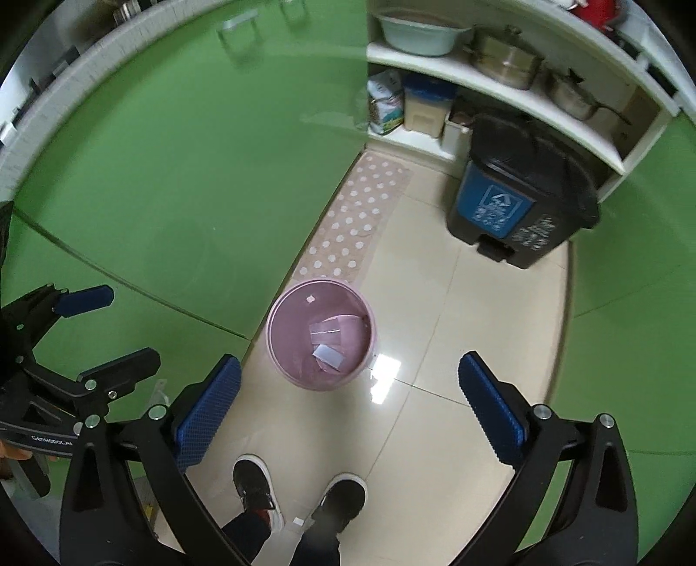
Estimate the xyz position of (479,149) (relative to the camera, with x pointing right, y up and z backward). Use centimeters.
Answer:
(30.7, 30.9, -51.8)

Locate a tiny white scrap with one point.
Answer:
(299, 521)

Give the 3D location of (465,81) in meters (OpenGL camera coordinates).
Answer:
(0.341, 0.582, -0.557)

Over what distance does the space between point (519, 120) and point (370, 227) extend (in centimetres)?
61.1

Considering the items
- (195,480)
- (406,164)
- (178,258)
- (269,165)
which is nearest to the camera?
(178,258)

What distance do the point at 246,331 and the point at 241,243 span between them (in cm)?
27.0

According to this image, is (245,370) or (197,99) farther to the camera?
(245,370)

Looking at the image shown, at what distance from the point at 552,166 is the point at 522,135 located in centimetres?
12.0

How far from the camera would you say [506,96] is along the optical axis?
1.736 feet

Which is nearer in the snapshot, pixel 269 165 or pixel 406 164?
pixel 269 165

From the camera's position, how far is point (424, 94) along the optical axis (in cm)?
71.4

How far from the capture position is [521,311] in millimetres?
750

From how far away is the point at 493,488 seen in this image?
558mm

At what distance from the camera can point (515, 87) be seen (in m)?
0.541

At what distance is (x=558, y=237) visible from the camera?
22.23 inches

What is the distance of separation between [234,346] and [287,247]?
29.6 centimetres

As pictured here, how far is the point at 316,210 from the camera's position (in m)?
0.788

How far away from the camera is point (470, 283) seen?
793mm
